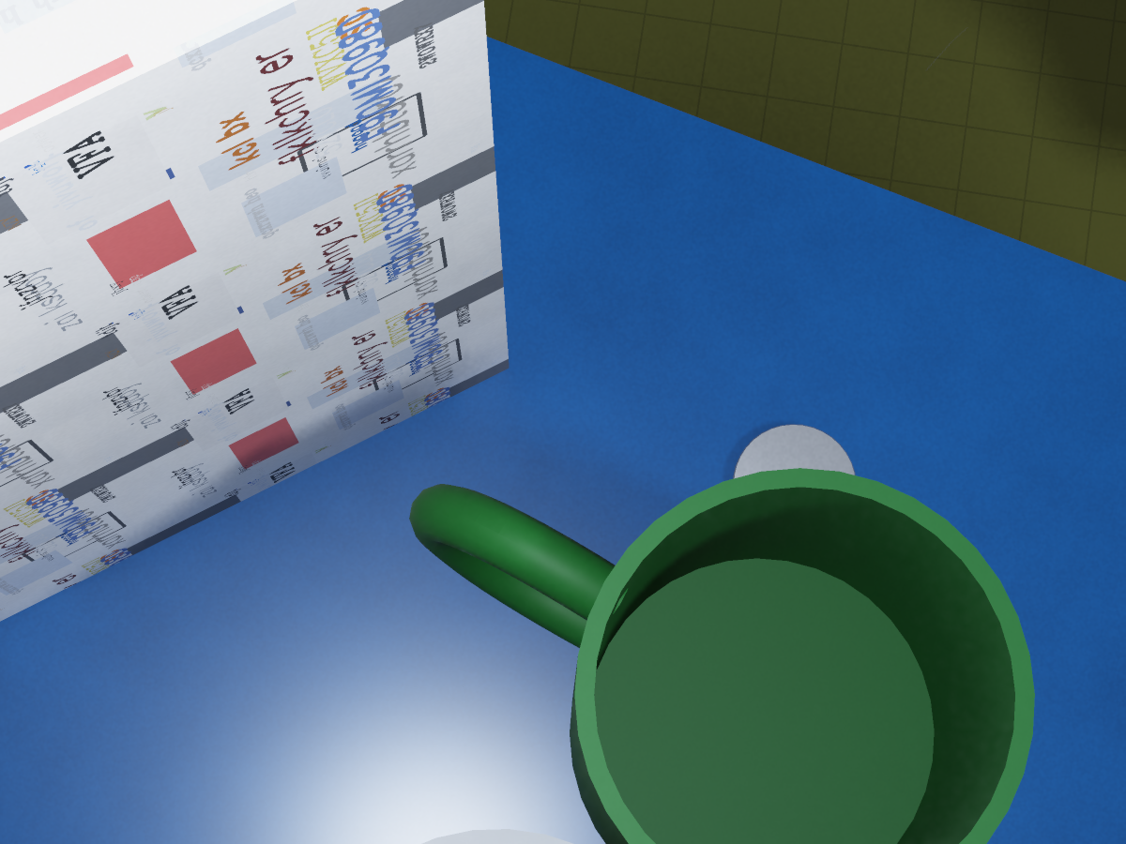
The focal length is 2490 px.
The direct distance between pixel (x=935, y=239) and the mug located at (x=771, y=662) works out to 4in.
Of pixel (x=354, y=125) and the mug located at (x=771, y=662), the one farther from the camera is the mug located at (x=771, y=662).
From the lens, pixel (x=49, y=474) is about 15in away.
